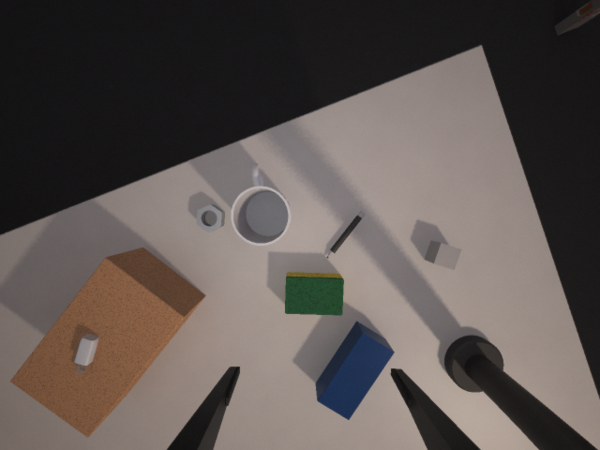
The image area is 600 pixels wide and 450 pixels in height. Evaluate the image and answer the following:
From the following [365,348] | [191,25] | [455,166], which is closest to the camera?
[365,348]

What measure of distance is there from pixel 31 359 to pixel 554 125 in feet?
6.020

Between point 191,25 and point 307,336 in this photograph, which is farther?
point 191,25

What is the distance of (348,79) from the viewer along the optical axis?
4.094 ft

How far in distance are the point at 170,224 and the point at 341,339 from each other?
344 mm

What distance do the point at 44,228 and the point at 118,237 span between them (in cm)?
12.1

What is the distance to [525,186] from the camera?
473 millimetres

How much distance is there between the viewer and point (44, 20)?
1.220 metres

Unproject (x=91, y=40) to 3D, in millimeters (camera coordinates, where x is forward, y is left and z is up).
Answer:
(1227, 890, 786)

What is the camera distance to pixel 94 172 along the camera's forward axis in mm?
1263

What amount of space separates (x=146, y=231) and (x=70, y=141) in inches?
45.08

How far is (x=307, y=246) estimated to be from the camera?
1.560 feet

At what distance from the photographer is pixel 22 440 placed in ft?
1.615

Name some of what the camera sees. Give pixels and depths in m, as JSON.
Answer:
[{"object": "block", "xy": [352, 370], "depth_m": 0.442}, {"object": "pen", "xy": [346, 233], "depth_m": 0.465}, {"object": "nut", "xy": [202, 220], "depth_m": 0.457}, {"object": "plug", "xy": [85, 352], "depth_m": 0.372}, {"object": "mug", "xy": [261, 212], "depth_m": 0.467}, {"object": "cube", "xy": [442, 254], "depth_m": 0.444}]

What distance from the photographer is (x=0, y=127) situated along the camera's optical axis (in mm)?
1247

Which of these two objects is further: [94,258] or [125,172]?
[125,172]

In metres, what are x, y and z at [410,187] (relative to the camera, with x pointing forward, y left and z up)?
(0.471, -0.180, 0.062)

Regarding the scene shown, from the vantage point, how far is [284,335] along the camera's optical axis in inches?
19.09
